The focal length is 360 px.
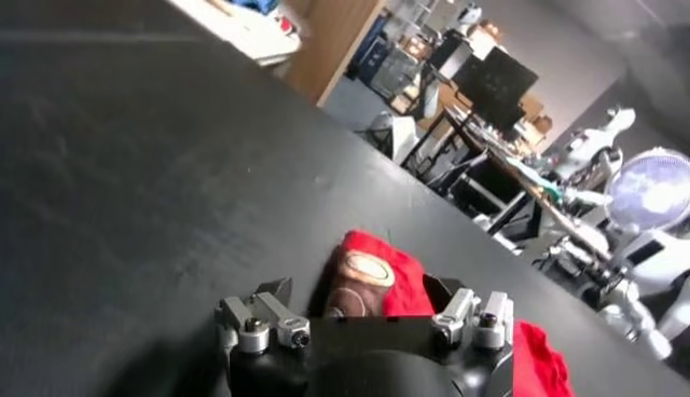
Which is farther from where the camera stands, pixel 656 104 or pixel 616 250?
pixel 656 104

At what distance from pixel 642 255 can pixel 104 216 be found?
2224 millimetres

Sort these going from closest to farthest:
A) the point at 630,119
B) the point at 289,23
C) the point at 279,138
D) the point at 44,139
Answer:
the point at 44,139, the point at 279,138, the point at 289,23, the point at 630,119

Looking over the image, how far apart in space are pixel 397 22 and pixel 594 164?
18.082ft

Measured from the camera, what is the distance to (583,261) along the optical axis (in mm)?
1534

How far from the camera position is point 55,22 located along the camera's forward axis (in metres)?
0.297

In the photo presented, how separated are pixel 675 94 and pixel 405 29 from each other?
4435mm

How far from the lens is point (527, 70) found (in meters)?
1.955

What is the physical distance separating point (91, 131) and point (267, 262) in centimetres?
14.3

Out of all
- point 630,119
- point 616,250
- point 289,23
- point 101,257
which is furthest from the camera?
point 630,119

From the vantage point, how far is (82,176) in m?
0.197

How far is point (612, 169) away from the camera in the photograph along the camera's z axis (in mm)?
2346

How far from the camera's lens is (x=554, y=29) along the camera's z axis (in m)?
5.799

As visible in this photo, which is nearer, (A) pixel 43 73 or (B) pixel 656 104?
(A) pixel 43 73

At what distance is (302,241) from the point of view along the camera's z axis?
281mm

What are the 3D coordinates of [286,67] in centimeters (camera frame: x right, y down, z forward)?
(-18.3, -40.6, 108.6)

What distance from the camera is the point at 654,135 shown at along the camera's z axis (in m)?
5.616

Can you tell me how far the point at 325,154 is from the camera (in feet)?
1.449

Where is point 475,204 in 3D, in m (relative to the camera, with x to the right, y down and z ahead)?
(1.463, 0.053, 3.977)

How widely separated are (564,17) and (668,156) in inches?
218.39

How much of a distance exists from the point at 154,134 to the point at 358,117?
4.064 m

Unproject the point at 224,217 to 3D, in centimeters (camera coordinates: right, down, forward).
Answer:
(-8.4, 1.2, 24.5)

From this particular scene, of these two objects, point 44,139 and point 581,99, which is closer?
point 44,139
